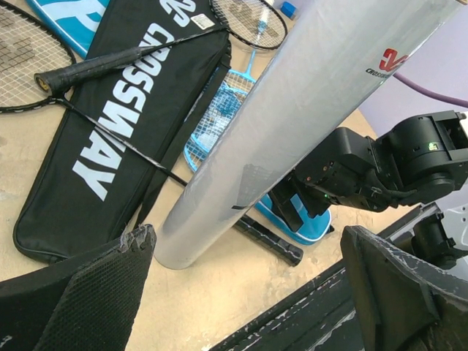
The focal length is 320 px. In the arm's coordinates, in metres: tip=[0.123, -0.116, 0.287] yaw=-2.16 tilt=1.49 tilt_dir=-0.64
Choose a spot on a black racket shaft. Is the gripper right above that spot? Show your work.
Black racket shaft: pixel (54, 80)
Spot straight below the gripper: (133, 334)
Error right in the picture ≈ -0.178 m
Error up in the picture ≈ 0.274 m
Picture right, in the arm's axes = (cos(yaw), sin(yaw)) = (cos(-2.16), sin(-2.16)) = (-0.556, -0.831)
Picture up, in the arm's axes = (-sin(yaw), cos(yaw)) = (0.831, -0.556)
Move = error right × picture right + error up × picture up = -0.178 × (-0.556, -0.831) + 0.274 × (0.831, -0.556) = (0.327, -0.004) m
Goal = tip + move = (0.123, -0.116) + (0.327, -0.004) = (0.450, -0.120) m
Length of the move = √(0.327² + (-0.004)²) = 0.327 m
Lined up (within 0.02 m)? 0.327 ≥ 0.02, so no
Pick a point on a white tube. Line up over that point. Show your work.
White tube: pixel (324, 73)
Spot straight below the gripper: (133, 334)
Error right in the picture ≈ 0.015 m
Error up in the picture ≈ 0.081 m
Picture right, in the arm's axes = (cos(yaw), sin(yaw)) = (cos(-2.16), sin(-2.16)) = (-0.556, -0.831)
Picture up, in the arm's axes = (-sin(yaw), cos(yaw)) = (0.831, -0.556)
Move = error right × picture right + error up × picture up = 0.015 × (-0.556, -0.831) + 0.081 × (0.831, -0.556) = (0.059, -0.058) m
Goal = tip + move = (0.123, -0.116) + (0.059, -0.058) = (0.182, -0.174) m
Length of the move = √(0.059² + (-0.058)²) = 0.083 m
Already lined up (within 0.02 m)? 0.083 ≥ 0.02, so no
